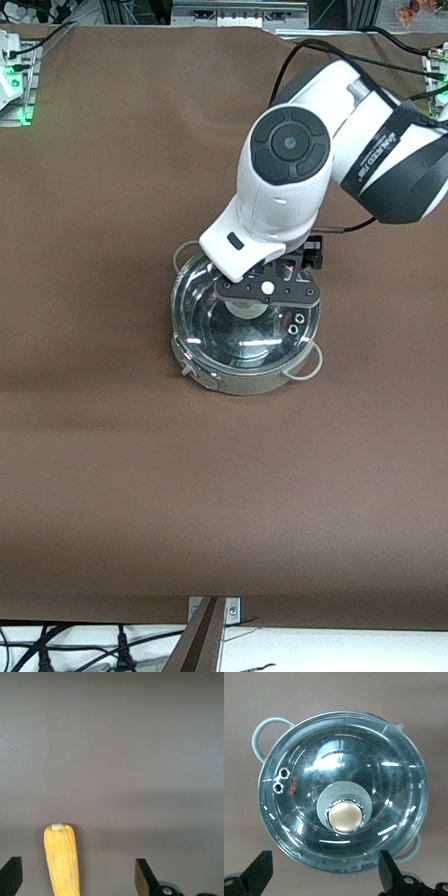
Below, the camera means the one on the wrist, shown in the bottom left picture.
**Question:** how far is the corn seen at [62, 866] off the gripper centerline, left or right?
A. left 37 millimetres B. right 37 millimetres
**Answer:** A

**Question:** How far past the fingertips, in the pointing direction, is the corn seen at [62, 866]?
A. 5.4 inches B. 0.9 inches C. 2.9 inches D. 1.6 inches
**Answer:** A

